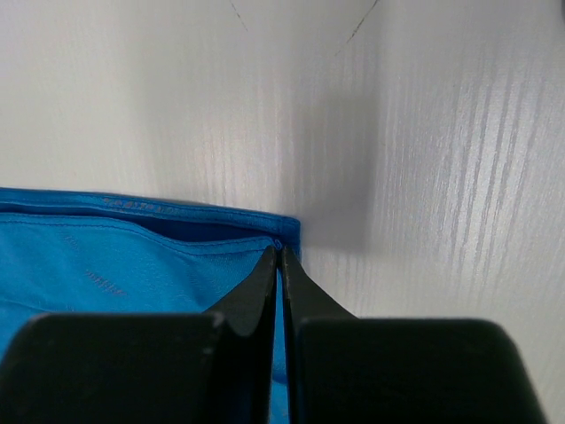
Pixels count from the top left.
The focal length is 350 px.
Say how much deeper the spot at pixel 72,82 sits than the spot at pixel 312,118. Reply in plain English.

2.5 cm.

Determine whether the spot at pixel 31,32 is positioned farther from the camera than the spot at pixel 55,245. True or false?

False.

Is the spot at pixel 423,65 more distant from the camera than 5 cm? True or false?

True.

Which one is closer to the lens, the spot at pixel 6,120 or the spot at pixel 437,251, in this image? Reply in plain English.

The spot at pixel 437,251 is closer to the camera.

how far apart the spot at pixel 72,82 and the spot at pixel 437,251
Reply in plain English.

Straight line: 17.9 cm.

